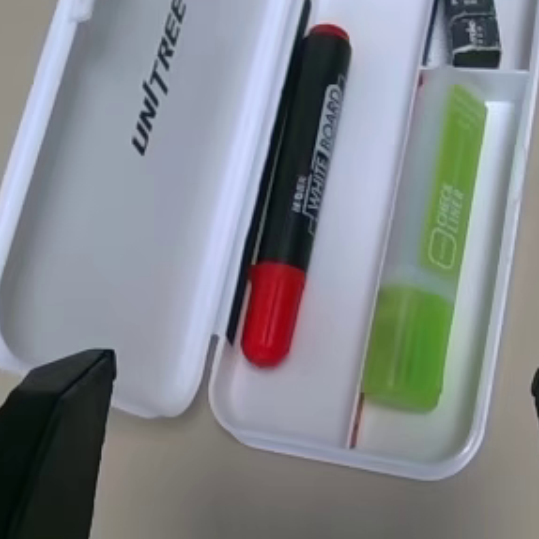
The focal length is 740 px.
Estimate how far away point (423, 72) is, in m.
0.253
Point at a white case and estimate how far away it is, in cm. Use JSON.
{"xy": [113, 246], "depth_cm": 21.2}
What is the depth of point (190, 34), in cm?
23.6
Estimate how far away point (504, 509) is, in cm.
22.3
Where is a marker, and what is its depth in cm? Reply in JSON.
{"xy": [314, 119], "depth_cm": 25.6}
